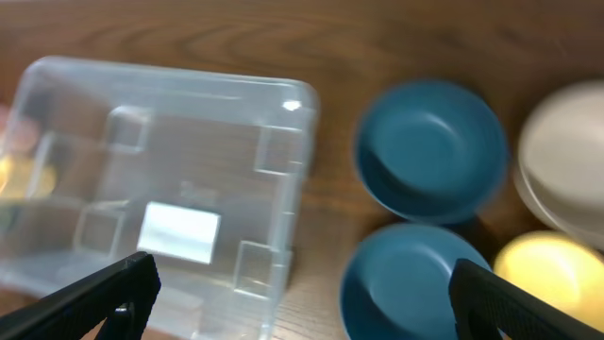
[request] Which border of the image, left or right, is farther from the yellow bowl at pixel x=544, y=263? Answer in JSON.
[reply] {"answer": "left"}
[request] Pushing the yellow bowl at pixel x=544, y=263 rightward: does that bring it nearer the image centre? Answer in JSON.
[reply] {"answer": "no"}
